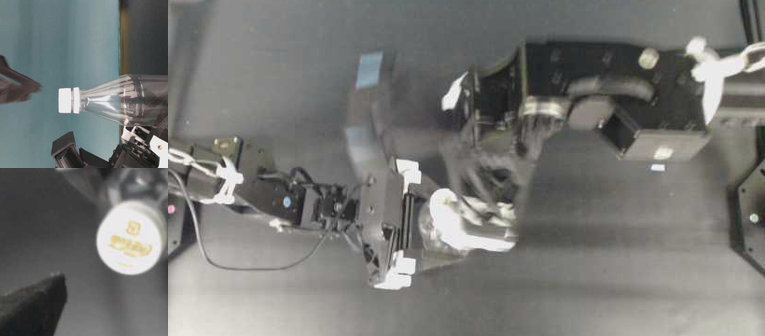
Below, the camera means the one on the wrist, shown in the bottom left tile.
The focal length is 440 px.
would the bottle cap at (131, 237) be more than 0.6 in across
Yes
